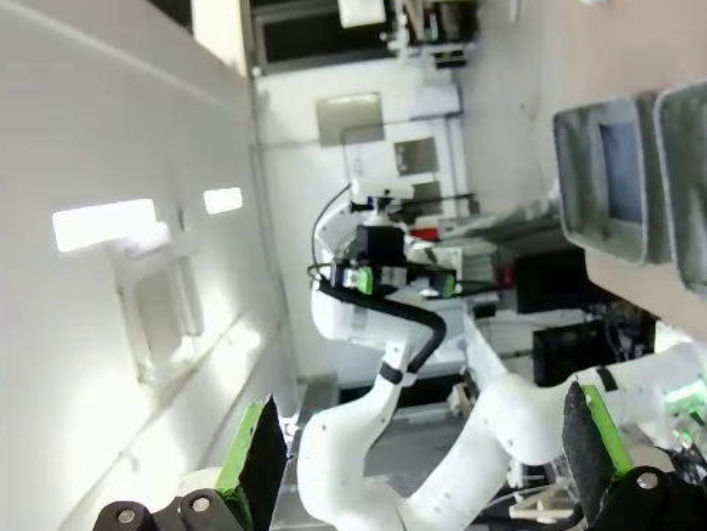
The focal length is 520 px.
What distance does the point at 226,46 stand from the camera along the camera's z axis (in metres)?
5.55

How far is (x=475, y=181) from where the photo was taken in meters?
5.92

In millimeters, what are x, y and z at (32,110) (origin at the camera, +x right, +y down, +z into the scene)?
(-1454, -687, 1990)

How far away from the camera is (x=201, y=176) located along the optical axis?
4.21 m

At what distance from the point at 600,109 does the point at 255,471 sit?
2.626ft

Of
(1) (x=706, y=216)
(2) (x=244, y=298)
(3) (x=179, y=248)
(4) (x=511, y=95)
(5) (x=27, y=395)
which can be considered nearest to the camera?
(1) (x=706, y=216)

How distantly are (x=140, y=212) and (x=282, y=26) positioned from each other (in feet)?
12.81

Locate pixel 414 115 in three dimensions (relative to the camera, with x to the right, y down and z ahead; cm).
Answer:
(70.2, -177.7, 603.0)

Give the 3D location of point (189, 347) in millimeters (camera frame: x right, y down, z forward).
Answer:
(-1110, 545, 3419)

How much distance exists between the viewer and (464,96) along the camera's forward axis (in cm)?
578.0

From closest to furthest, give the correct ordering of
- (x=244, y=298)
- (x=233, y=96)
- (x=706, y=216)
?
(x=706, y=216)
(x=244, y=298)
(x=233, y=96)

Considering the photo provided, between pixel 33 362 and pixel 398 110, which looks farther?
pixel 398 110

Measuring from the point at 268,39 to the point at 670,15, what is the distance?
6147 millimetres

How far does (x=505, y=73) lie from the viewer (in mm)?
4063

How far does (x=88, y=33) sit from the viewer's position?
2.47 metres

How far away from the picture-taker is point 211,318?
3909 millimetres

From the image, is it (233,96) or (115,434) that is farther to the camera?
(233,96)

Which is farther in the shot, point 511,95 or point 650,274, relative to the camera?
point 511,95

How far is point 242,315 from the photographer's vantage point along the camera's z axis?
463.6cm

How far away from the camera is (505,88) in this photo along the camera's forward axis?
13.524ft

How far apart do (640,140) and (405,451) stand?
493.4cm

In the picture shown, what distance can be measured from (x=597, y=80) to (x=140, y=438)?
2.54 meters

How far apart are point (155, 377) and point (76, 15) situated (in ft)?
6.79
